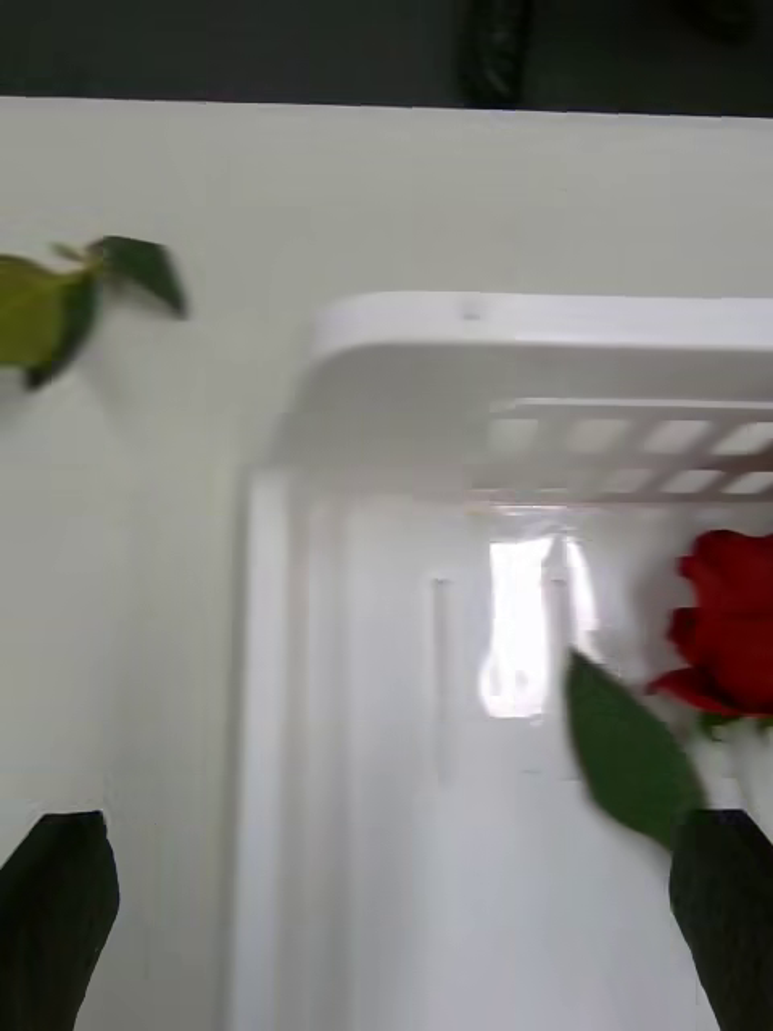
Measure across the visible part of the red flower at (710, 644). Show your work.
True size ≈ 6.5 cm
Edge pixels: (710, 532), (710, 714)
Apparent size = 714 − 532 = 182 px
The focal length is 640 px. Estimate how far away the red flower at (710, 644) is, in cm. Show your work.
Distance from the camera = focal length × true size ÷ apparent size = 640 × 6.5 ÷ 182 = 22.9 cm
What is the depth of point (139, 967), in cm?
22.4
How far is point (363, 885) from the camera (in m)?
0.222
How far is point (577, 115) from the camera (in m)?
0.310
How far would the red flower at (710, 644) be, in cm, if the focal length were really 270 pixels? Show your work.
Distance from the camera = focal length × true size ÷ apparent size = 270 × 6.5 ÷ 182 = 9.6 cm
